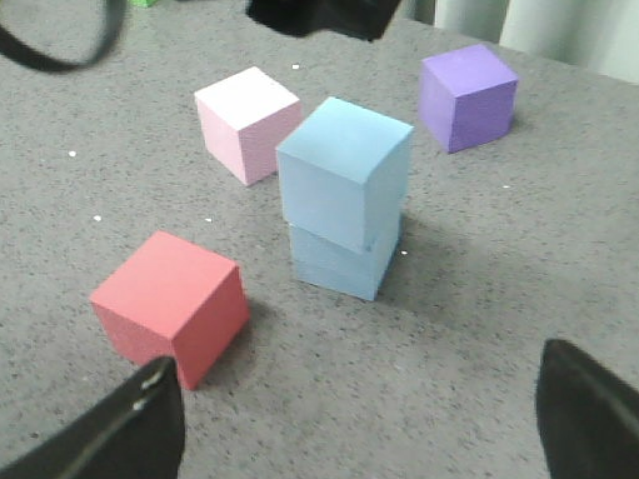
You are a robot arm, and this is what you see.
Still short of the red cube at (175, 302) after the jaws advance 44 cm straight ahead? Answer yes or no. no
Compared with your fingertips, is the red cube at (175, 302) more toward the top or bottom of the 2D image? top
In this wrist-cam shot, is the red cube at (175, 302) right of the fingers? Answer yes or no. no
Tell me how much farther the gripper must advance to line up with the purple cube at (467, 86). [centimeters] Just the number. 40.6
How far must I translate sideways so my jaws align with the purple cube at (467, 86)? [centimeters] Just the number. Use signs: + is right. 8.5
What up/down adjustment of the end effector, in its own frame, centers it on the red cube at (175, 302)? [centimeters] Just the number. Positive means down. 9.3
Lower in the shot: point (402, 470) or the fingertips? point (402, 470)
